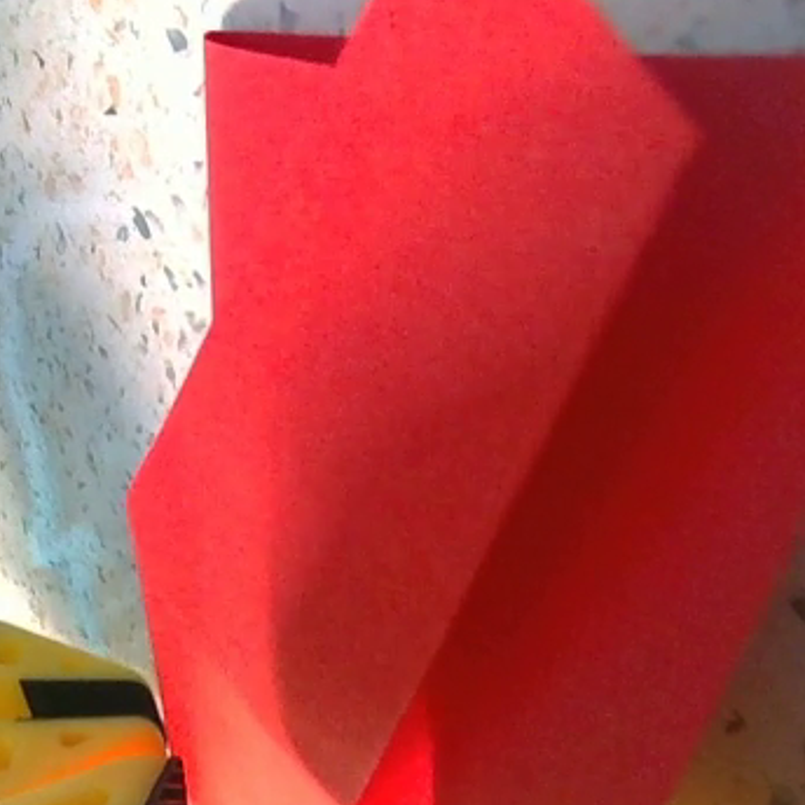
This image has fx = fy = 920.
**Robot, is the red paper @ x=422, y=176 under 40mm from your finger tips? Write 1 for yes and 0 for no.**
0

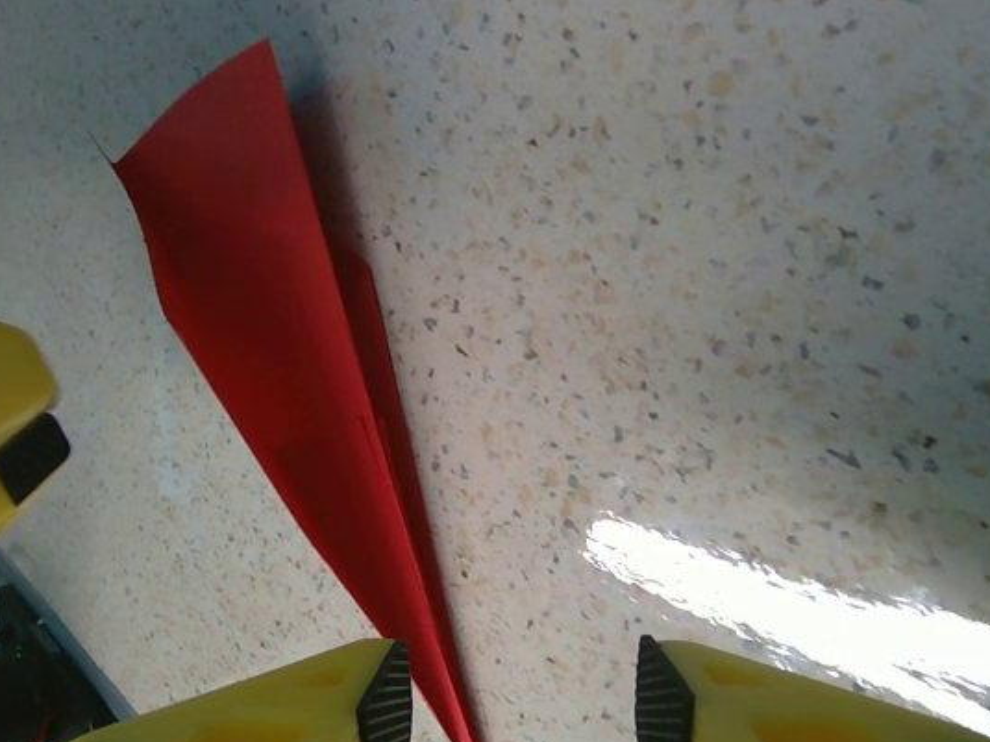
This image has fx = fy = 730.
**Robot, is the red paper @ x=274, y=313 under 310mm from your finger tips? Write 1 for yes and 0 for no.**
1

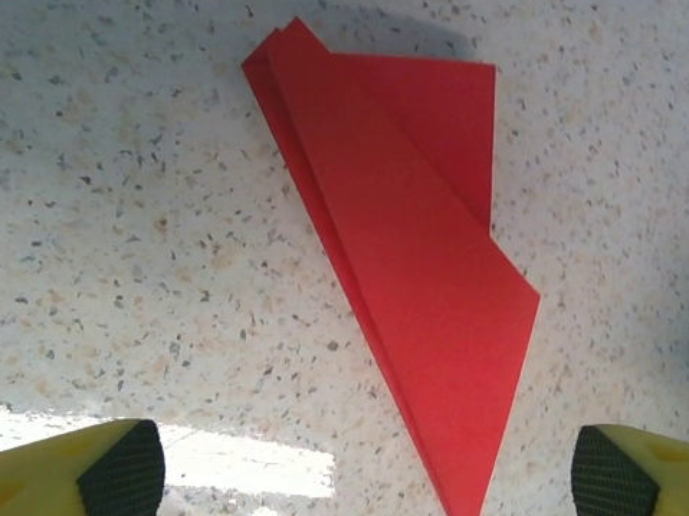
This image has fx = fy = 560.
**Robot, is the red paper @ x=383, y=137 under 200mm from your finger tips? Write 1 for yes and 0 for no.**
1

